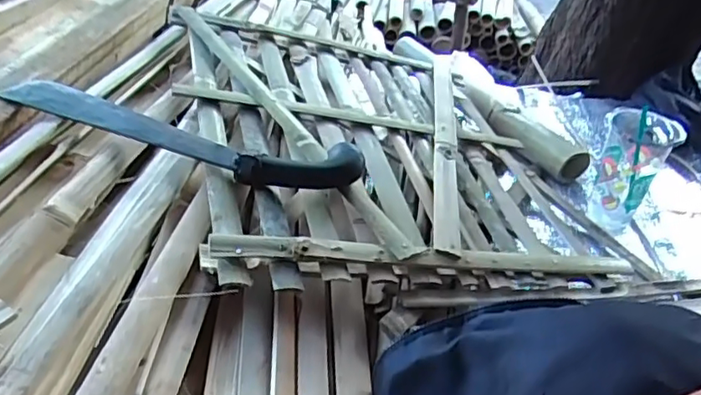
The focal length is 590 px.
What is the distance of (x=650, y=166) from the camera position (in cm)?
82.1

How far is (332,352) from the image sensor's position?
0.53 m

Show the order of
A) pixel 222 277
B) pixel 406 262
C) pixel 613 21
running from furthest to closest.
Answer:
pixel 613 21 > pixel 406 262 > pixel 222 277

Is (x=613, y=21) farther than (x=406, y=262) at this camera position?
Yes

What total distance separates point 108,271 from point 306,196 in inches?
8.29

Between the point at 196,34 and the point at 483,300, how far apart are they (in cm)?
50.5

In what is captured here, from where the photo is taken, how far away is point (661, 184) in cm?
93.2

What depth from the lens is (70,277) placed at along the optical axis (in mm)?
481

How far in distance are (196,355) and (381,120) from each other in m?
0.41

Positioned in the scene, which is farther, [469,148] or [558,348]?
[469,148]

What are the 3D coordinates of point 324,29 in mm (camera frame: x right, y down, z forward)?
(-48, -314, 1106)

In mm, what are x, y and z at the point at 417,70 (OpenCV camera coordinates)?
(110, -210, 979)

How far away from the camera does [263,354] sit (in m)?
0.50

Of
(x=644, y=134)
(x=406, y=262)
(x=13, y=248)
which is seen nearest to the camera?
(x=13, y=248)

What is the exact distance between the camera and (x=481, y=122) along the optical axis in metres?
0.96

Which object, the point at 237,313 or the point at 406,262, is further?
the point at 406,262

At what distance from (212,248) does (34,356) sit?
6.38 inches

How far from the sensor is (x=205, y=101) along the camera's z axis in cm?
67.5

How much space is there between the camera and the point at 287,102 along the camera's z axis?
2.391 ft

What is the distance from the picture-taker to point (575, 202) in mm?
873

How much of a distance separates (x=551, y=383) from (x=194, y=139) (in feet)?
1.35

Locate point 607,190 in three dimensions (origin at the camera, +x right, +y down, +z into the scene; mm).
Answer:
(353, -10, 807)

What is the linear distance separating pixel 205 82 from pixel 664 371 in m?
0.56
